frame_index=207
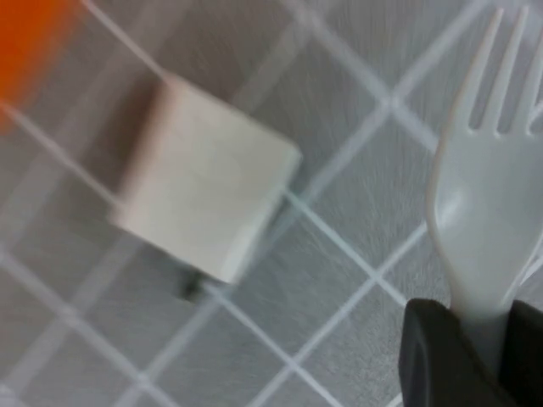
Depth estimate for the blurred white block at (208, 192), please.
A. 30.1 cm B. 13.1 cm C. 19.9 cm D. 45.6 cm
C.

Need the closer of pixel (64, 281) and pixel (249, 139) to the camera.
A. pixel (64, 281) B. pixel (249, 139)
B.

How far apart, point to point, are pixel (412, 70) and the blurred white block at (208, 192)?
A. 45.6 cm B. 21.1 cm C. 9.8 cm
C.

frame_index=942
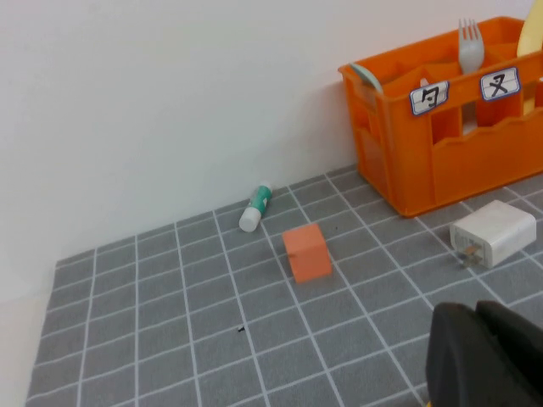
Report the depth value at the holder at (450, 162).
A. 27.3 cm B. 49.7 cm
B.

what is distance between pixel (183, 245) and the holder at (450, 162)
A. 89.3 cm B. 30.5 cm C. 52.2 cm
B.

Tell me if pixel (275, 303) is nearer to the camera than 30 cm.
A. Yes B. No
B.

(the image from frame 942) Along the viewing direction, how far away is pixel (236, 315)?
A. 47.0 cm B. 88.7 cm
A.

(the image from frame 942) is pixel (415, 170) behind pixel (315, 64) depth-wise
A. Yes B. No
B.

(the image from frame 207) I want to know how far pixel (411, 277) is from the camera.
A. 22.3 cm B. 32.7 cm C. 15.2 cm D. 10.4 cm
A.

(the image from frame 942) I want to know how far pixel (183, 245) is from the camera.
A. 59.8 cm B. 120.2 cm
A.

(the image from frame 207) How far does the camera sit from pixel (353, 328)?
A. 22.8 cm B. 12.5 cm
A.

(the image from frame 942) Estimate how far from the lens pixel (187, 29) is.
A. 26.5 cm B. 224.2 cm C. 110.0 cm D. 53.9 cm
D.

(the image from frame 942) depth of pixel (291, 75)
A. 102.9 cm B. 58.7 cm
B.

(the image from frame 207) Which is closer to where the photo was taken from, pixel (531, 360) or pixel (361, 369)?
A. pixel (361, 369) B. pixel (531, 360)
B.

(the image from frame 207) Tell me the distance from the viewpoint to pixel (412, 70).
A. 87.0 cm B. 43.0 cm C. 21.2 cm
C.

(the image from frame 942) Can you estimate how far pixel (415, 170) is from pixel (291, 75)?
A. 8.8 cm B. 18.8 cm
B.

